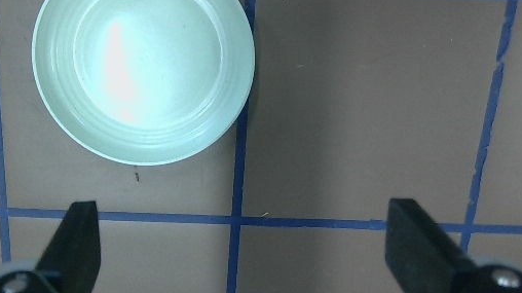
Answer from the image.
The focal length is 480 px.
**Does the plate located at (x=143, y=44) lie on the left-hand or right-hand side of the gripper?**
Left

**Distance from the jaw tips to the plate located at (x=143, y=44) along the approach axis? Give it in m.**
0.296 m

